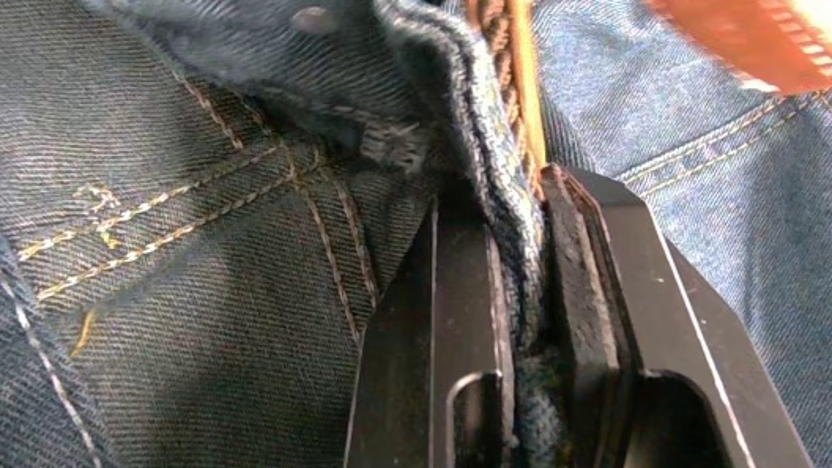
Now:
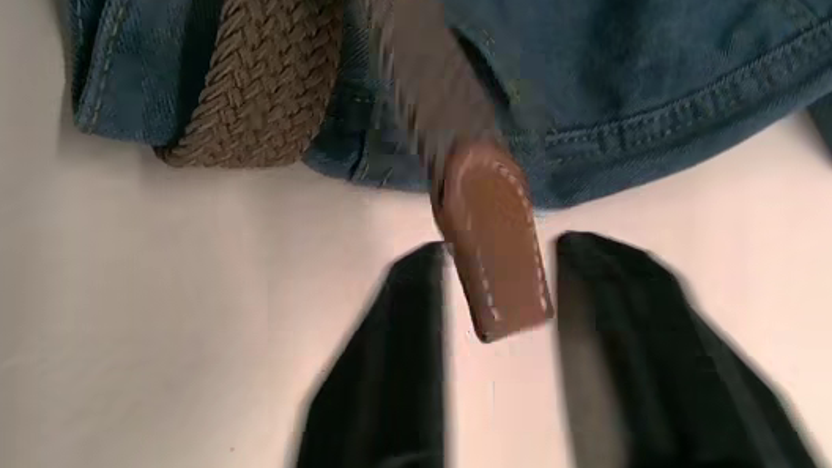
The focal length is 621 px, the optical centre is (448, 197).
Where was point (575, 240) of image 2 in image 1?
on the gripper
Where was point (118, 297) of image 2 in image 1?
out of view
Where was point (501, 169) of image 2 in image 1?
moved
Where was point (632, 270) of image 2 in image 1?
on the gripper
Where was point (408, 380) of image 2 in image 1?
on the gripper
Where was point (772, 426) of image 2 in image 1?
on the gripper
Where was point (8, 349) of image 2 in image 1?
out of view
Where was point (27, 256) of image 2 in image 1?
out of view
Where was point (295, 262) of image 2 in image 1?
out of view
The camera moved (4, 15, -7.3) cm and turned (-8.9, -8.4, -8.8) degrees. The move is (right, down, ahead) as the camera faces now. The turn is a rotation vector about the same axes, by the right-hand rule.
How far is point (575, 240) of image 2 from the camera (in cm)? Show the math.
Same point in image 1: it moves with the camera, so can't triangulate
Depth ~ 8.7 cm
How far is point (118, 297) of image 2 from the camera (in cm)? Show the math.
Same point in image 1: out of view, so can't triangulate
Depth ~ 14.8 cm
